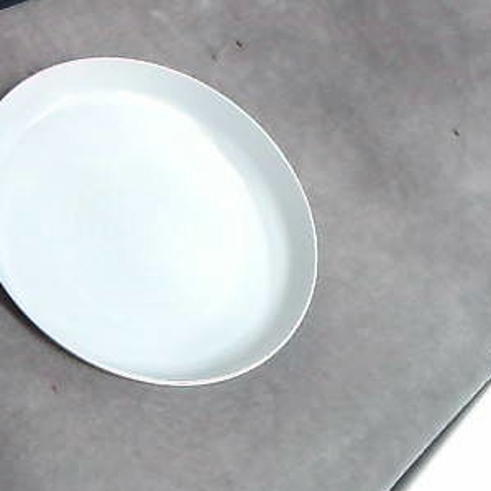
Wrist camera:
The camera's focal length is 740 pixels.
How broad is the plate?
7.4 inches
